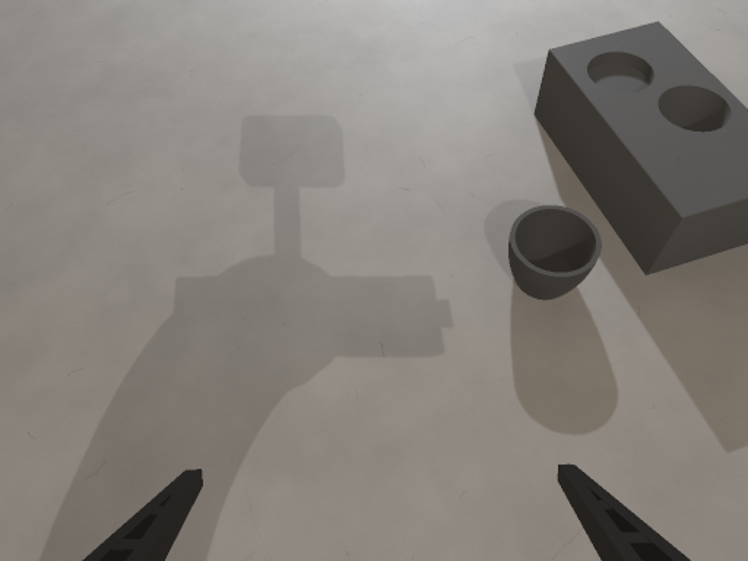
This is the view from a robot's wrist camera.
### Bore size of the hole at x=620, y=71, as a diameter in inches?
1.6 in.

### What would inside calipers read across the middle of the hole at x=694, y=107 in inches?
1.6 in.

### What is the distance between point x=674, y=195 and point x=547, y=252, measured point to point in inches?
3.0 in.

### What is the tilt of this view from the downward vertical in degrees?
33 degrees.

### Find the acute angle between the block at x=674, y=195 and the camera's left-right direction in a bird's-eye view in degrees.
73 degrees.

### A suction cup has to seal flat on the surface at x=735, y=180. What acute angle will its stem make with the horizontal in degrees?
90 degrees.

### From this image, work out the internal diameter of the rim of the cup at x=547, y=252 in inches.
1.7 in.

